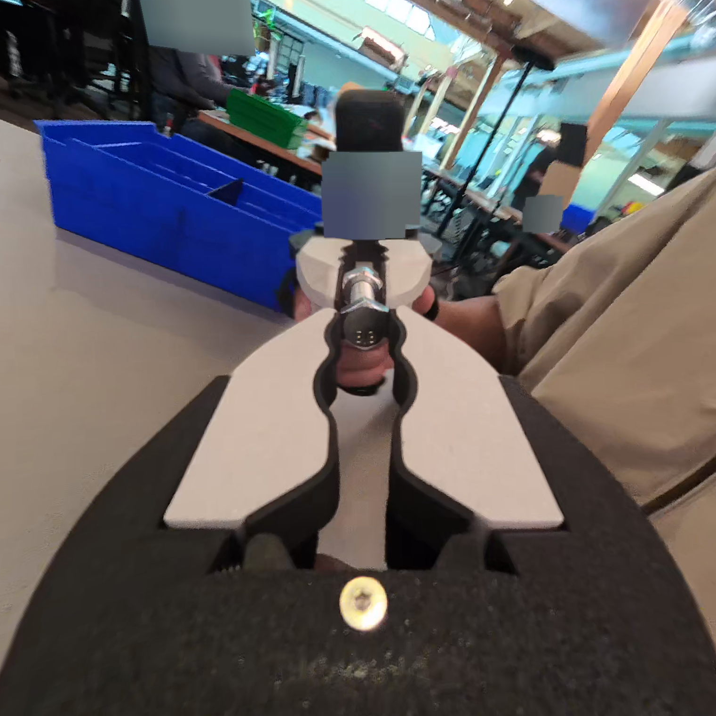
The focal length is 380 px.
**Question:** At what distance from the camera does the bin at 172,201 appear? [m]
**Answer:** 0.382 m.

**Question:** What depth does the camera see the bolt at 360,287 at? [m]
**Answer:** 0.146 m.

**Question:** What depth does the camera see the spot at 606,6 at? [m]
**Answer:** 3.096 m.

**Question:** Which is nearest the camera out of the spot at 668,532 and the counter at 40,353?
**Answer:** The spot at 668,532.

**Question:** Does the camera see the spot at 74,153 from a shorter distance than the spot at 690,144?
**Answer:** Yes.

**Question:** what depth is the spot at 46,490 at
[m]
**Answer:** 0.214 m.

